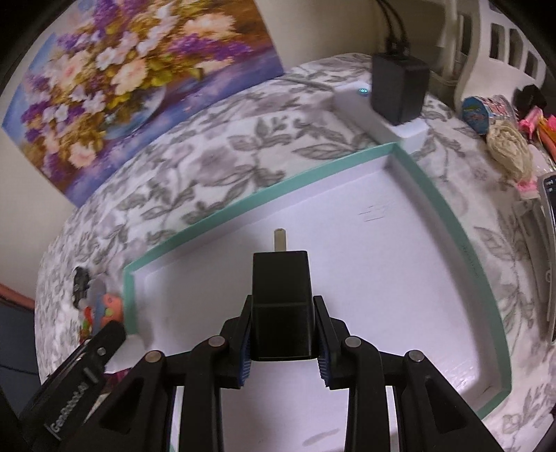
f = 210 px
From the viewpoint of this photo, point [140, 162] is 310 mm away.
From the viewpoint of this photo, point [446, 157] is 162 mm away.
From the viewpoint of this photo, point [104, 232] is 262 mm away.
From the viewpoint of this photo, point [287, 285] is 96 mm away.
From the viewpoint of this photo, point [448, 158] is 162 mm away.
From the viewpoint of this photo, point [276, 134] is 229 mm away.
